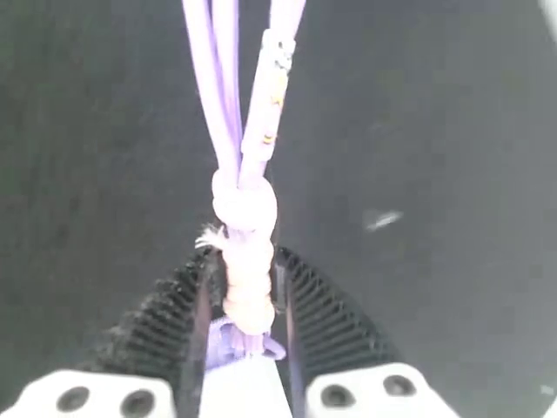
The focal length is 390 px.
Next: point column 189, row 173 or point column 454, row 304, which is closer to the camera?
point column 189, row 173
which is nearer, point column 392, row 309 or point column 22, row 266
point column 22, row 266
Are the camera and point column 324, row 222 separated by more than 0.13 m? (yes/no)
yes
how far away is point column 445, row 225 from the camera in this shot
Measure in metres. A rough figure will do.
0.27
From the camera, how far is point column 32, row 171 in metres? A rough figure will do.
0.19
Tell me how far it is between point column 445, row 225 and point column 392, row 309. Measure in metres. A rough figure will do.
0.07
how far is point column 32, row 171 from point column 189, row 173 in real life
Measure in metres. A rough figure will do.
0.07
